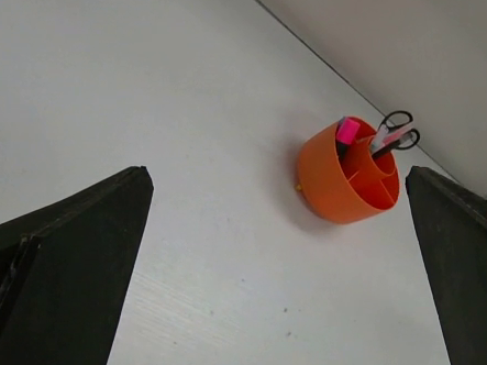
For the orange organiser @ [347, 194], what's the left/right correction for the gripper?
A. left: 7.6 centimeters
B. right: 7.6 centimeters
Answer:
B
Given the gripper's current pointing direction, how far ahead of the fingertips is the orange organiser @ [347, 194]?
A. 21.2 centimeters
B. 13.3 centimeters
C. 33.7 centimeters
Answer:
A
